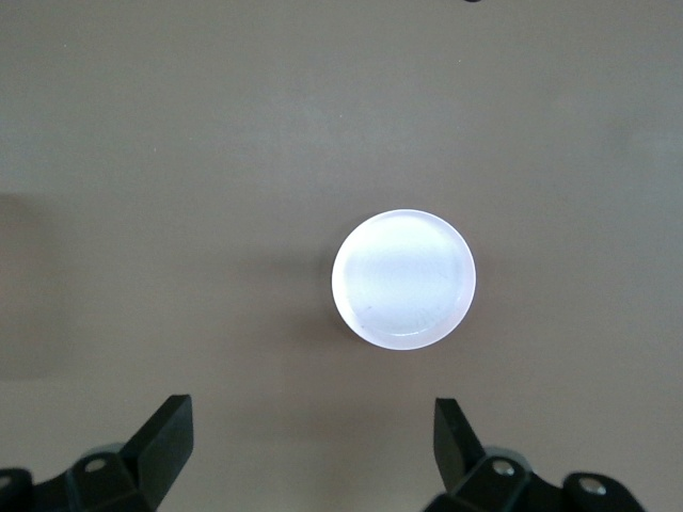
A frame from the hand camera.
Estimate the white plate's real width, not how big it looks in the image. 18.4 cm
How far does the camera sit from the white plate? 54.7 cm
